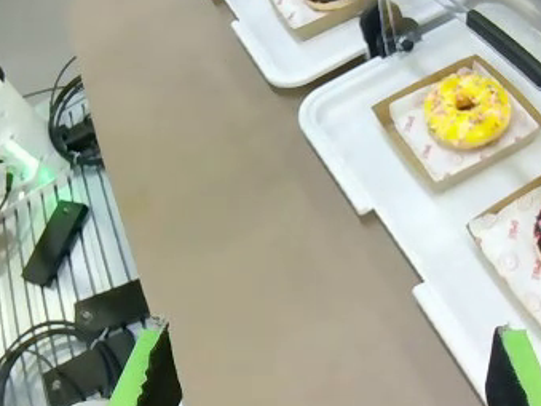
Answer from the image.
In this picture, how far from the camera is the yellow donut located at (469, 107)?
=> 60.3 centimetres
For this image, determine the depth of the spot at (227, 363).
=> 54.6 centimetres
Estimate how far from the lens the spot at (221, 301) is.
=> 58.7 centimetres
What is the direct line distance between the spot at (10, 96) and the yellow donut located at (469, 107)?
=> 76.1 centimetres
What's the distance to the spot at (10, 96) from the camera position?
=> 94.0 centimetres
The spot at (377, 314) — depth?
=> 52.5 centimetres
Check if the spot at (78, 254) is closer to camera than the spot at (42, 11). Write 1 for yes and 0 for no.
=> 1
What's the distance to the spot at (506, 42) from the camera position?
=> 39.2 centimetres
